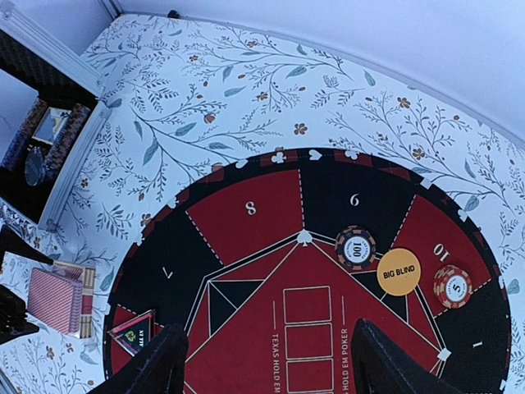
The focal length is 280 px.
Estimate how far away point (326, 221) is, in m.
0.283
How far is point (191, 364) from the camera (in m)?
0.249
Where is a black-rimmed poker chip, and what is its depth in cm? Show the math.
Pixel: (354, 241)
Edges: (350, 269), (360, 227)
Span in pixels = √((360 - 350)² + (269 - 227)²) = 43 px
True span ≈ 4.2 cm
Distance from the camera = focal length × true span / span in pixels = 280 × 4.2 / 43 = 27.3 cm
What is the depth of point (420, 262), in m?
0.255
